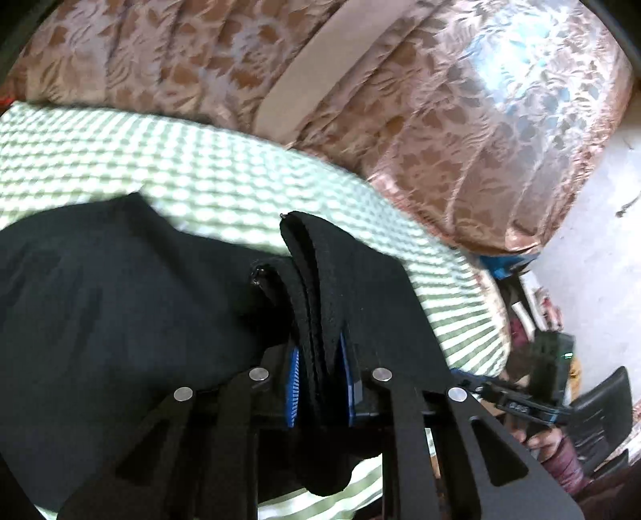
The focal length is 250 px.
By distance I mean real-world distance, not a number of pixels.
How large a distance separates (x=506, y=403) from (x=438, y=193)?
53.6cm

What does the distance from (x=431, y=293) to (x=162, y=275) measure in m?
0.456

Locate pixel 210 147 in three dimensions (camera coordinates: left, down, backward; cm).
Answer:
(17.3, -18.9, -32.5)

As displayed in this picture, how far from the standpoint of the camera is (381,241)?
465 millimetres

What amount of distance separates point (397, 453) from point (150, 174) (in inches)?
12.90

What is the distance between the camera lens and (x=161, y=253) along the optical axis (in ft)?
0.539

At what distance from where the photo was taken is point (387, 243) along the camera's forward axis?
47.3cm

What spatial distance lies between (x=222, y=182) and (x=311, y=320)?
26.4 cm

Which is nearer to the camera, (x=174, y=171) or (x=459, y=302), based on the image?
(x=174, y=171)

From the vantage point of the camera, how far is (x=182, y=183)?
253 millimetres

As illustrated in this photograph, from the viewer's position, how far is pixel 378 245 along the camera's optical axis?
44.3 centimetres

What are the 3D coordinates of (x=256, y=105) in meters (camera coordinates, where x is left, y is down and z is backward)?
(0.119, -0.297, -0.371)

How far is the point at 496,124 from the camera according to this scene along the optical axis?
40.0cm

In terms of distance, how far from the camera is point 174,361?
0.444 feet

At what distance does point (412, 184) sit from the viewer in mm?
579

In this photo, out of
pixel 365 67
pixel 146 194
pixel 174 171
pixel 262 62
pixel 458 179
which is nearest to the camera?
pixel 146 194

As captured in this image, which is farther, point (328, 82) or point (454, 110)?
point (454, 110)

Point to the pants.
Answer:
(119, 303)
